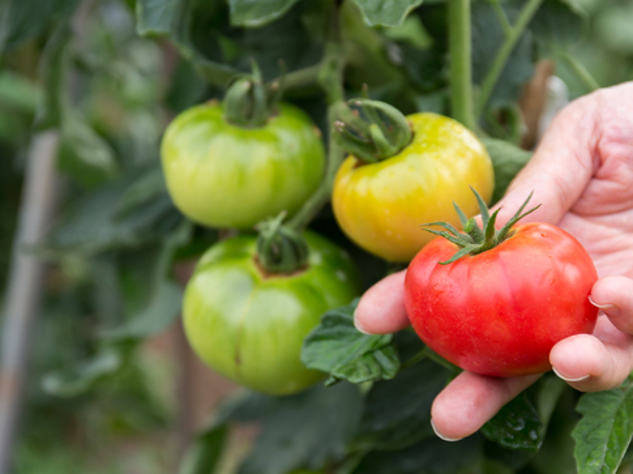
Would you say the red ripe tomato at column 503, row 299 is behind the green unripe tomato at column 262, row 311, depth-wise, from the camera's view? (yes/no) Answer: no
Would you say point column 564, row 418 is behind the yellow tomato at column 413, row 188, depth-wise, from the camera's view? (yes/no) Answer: yes
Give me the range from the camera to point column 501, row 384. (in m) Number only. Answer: 0.380
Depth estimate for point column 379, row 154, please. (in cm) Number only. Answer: 41.1
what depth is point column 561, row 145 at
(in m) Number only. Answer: 0.424
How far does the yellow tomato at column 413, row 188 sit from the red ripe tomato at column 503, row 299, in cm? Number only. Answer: 6.9
